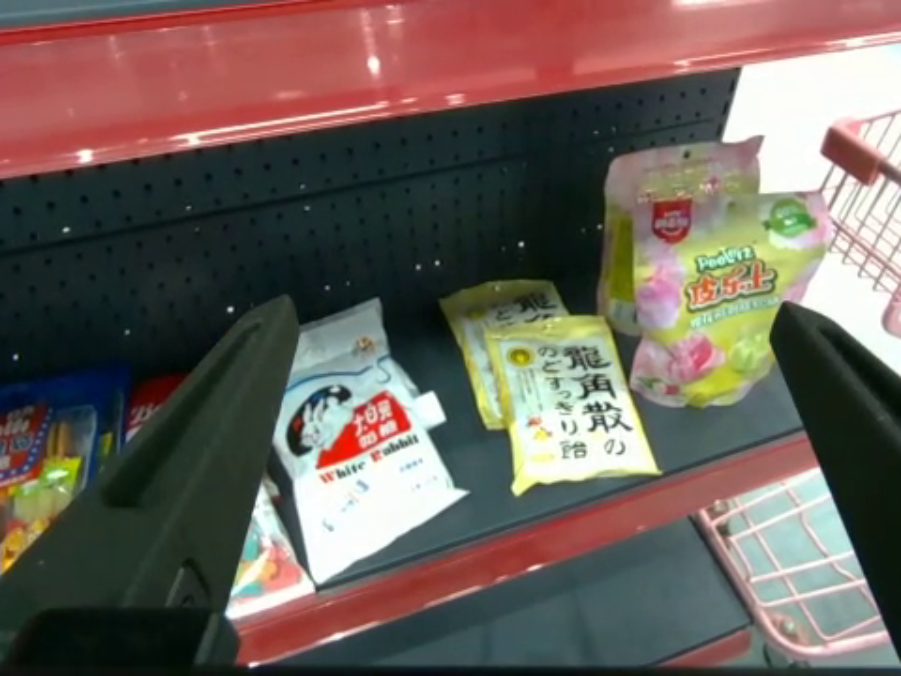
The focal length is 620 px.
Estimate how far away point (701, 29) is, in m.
0.237
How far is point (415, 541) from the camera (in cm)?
50.4
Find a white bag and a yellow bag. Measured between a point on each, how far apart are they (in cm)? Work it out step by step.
White bag: pixel (353, 460), depth ≈ 51.8 cm
Yellow bag: pixel (579, 406), depth ≈ 57.3 cm
Difference in the image plane ≈ 20.0 cm
Depth difference = 57.3 - 51.8 = 5.5 cm
Total distance = √(difference in the image plane² + depth difference²) = √(20.0² + 5.5²) = 20.7 cm
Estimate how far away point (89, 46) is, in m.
0.185
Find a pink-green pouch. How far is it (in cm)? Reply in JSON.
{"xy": [702, 282], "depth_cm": 52.9}
